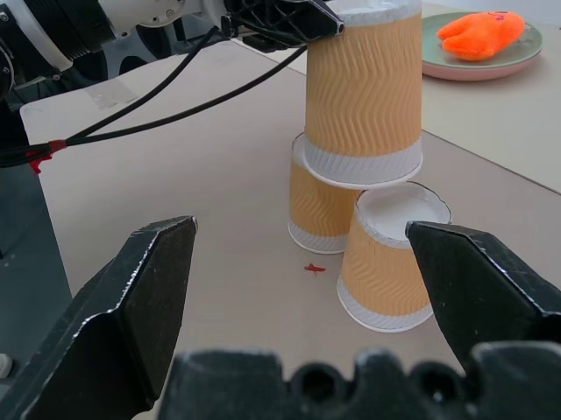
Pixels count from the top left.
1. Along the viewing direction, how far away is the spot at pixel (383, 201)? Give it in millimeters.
206
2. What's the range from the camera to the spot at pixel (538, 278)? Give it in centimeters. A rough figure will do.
6
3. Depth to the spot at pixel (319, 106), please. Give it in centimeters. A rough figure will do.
20
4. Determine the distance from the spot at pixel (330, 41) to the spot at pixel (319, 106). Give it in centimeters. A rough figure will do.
4
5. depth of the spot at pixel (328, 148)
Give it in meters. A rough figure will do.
0.20
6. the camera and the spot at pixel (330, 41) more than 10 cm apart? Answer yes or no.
yes
